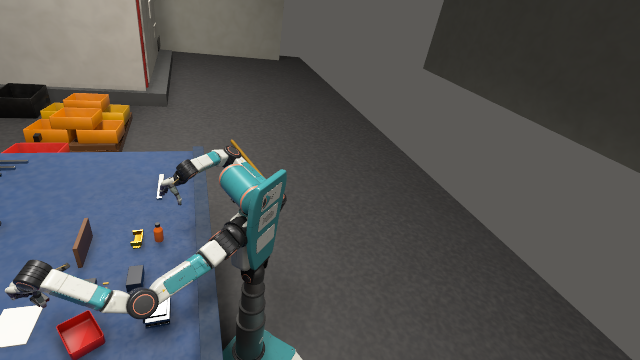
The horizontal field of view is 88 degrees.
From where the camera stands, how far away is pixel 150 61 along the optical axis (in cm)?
569.1

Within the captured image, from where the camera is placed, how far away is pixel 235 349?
6.452 feet

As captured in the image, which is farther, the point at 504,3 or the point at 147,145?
the point at 504,3

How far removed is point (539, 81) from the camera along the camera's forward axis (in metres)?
8.03

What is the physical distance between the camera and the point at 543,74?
7.93 metres

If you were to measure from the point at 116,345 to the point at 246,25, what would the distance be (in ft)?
29.67

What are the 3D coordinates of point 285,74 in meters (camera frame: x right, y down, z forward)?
(-0.875, -2.676, 8.393)

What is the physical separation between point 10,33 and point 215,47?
491.2cm

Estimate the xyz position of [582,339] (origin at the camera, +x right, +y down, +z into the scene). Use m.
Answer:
(2.177, 1.323, 2.743)

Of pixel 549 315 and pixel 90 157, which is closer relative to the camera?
pixel 90 157

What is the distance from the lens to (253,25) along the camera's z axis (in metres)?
8.90

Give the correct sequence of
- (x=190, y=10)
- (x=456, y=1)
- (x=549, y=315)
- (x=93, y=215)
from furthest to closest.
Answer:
1. (x=456, y=1)
2. (x=190, y=10)
3. (x=549, y=315)
4. (x=93, y=215)

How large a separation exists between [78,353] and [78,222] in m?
0.82

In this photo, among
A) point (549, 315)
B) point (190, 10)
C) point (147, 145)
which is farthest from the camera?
point (190, 10)

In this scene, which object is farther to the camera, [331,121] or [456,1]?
[456,1]

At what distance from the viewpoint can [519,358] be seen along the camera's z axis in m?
2.50

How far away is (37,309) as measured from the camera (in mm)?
1315

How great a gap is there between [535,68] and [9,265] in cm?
991.1

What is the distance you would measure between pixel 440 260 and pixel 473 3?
9461mm

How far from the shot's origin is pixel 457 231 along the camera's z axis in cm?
376.9

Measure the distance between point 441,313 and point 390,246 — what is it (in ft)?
2.66

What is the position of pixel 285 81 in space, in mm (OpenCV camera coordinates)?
(-819, -2339, 7856)

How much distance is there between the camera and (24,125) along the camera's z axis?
427.5 cm
